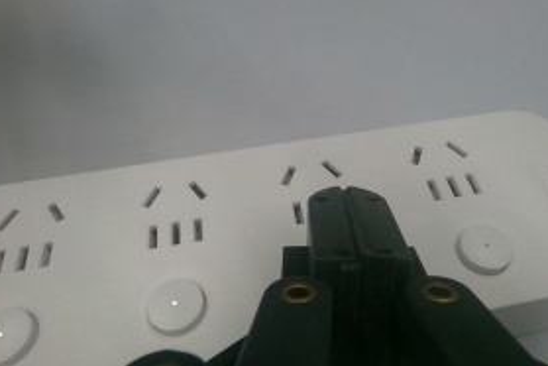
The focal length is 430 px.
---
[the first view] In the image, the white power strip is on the left.
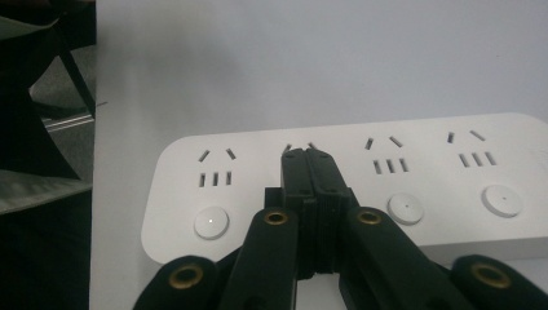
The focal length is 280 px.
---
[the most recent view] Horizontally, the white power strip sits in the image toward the right.
